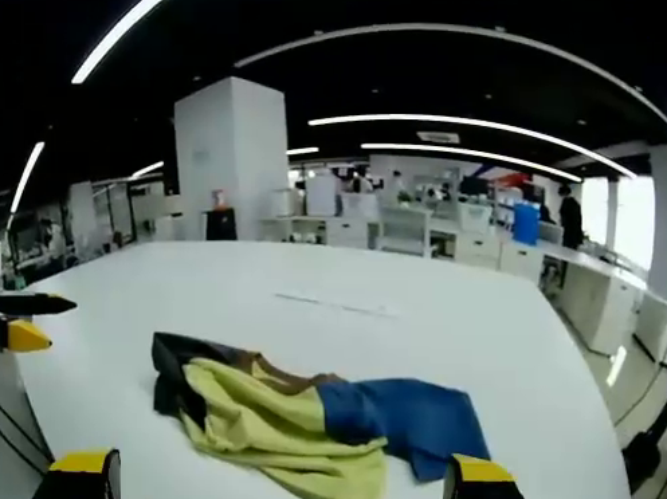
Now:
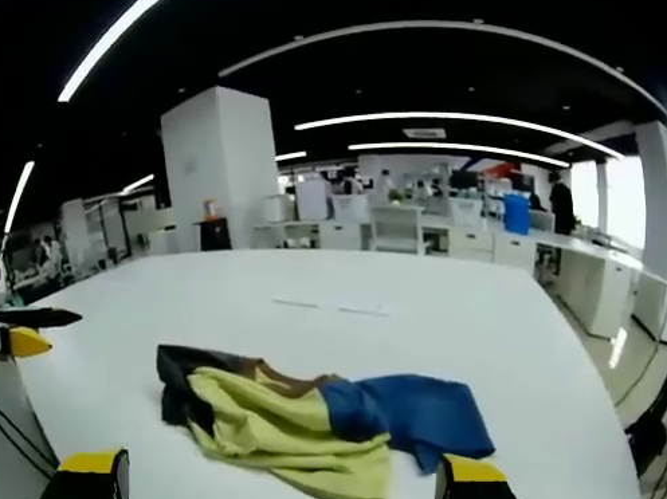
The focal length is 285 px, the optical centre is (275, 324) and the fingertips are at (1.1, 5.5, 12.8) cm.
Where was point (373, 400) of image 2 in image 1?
[371, 403]
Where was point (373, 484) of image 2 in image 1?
[365, 490]
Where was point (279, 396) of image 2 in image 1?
[275, 392]
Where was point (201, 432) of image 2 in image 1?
[193, 425]
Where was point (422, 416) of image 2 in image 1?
[420, 422]
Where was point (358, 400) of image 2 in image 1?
[356, 402]
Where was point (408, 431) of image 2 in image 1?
[405, 436]
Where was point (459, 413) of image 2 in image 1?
[458, 422]
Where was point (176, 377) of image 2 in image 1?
[171, 366]
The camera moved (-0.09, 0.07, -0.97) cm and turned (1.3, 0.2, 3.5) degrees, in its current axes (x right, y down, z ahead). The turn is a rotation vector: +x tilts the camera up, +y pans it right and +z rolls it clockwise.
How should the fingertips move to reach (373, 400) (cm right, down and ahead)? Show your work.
In image 1: (371, 403)
Lens distortion: small
With the camera's turn undone = (371, 403) rotated by (-1.3, -0.2, -3.5) degrees = (375, 404)
Disparity in y = 404 − 400 = 4 px, too small to triangulate
Estimated depth ≈ 30.1 cm
Right of the camera ≈ 11.0 cm
Down from the camera ≈ 8.6 cm
From the fingertips = (right, down, depth) − fingertips = (11.0, 8.6, 30.1) − (1.1, 5.5, 12.8) = (9.9, 3.1, 17.3) cm
Between the fingers? no
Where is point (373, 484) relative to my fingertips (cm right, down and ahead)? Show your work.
In image 1: (365, 490)
Lens distortion: too large to triangulate
Estimated depth ≈ 22.1 cm
Right of the camera ≈ 9.0 cm
Down from the camera ≈ 14.7 cm
From the fingertips = (right, down, depth) − fingertips = (9.0, 14.7, 22.1) − (1.1, 5.5, 12.8) = (7.9, 9.2, 9.3) cm
Between the fingers? no
